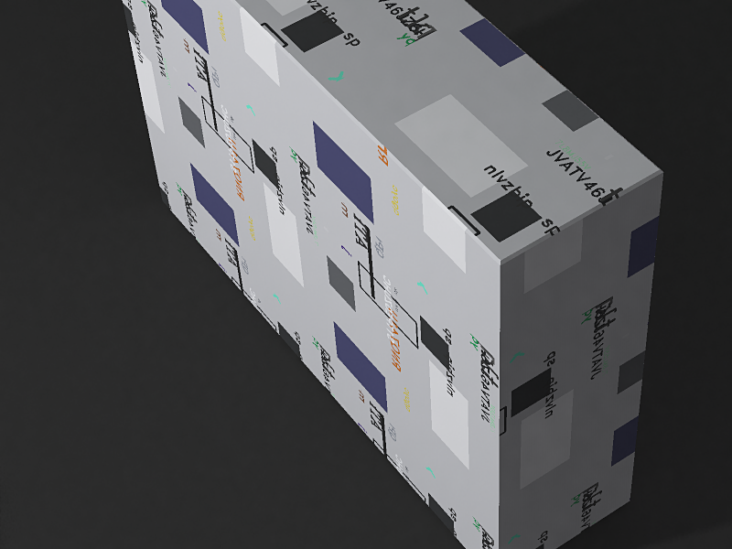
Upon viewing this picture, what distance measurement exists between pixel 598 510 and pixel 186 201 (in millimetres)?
197

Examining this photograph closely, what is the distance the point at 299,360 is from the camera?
654mm

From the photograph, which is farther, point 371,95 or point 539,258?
point 371,95

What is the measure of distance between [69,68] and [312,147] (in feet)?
0.82

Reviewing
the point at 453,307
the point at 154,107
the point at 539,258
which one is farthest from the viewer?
the point at 154,107

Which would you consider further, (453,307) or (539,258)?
(453,307)

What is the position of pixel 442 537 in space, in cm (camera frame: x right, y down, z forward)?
(2.5, 8.7, 60.2)

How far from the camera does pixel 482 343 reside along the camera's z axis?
50.3cm

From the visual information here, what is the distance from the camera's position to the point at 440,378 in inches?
21.38

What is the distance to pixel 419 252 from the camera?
0.51m

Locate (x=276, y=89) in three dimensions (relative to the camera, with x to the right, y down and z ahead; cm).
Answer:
(-2.7, -5.6, 54.5)

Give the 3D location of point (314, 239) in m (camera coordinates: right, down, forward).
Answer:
(-0.017, -0.011, 0.580)

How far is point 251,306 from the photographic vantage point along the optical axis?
2.203 feet

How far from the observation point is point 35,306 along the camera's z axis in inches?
26.66

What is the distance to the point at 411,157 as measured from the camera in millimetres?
494

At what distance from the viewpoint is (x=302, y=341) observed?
0.64 m

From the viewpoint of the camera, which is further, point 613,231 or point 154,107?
point 154,107

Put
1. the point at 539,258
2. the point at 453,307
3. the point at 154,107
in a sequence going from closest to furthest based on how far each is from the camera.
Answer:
the point at 539,258 < the point at 453,307 < the point at 154,107

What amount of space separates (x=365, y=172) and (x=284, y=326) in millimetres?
146

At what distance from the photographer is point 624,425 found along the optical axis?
56.9 cm

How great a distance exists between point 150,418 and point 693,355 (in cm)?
19.4

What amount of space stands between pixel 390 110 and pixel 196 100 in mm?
126

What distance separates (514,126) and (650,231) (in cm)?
4.7
